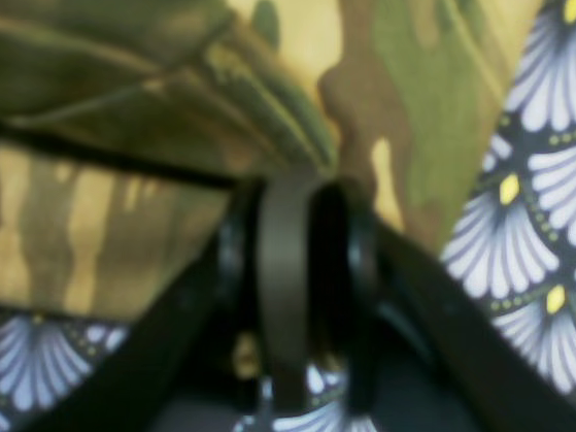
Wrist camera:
How long would a straight line from the point at (380, 158) to the point at (83, 198) be? [cm] Round it. Use a full sentence. Answer: The point at (83, 198) lies at a distance from the point at (380, 158) of about 6 cm.
Estimate the distance from the camera to the point at (160, 261). [cm] Round it. Use a full sentence. Answer: The point at (160, 261) sits 12 cm from the camera.
What's the as-the-crow-flies distance from the point at (31, 136) to the point at (332, 90)? [cm] Round it. Use a full sentence. Answer: The point at (332, 90) lies at a distance from the point at (31, 136) of about 6 cm.
Estimate the distance from the camera to the point at (332, 90). [cm] Round it. Use a full sentence. Answer: Relative to the camera, the point at (332, 90) sits at a depth of 11 cm.
What's the depth of the point at (343, 74) in this frame? [cm] Round it. Use a full sentence. Answer: The distance from the camera to the point at (343, 74) is 12 cm.
Quick one: depth of the point at (83, 198)? [cm] Round it. Use a full sentence. Answer: From the lens, the point at (83, 198) is about 12 cm away.
In this picture, how far from the camera is the point at (83, 190)? [cm] Round it. Use a full sentence. Answer: From where the picture was taken, the point at (83, 190) is about 12 cm away.
